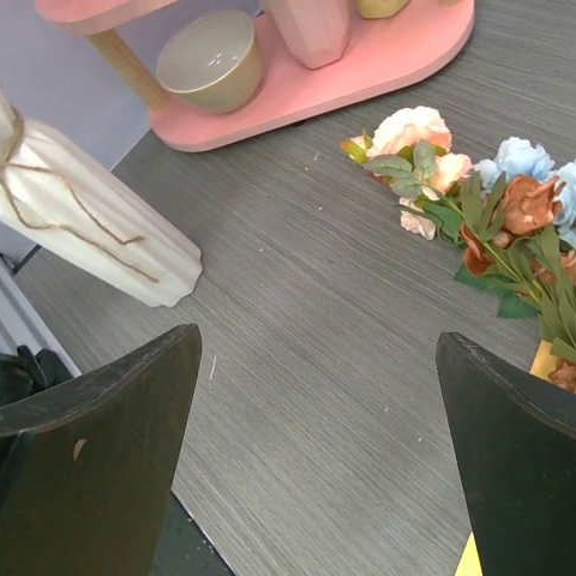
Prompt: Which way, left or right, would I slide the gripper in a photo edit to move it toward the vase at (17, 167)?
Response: left

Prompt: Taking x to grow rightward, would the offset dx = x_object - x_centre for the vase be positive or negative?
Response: negative

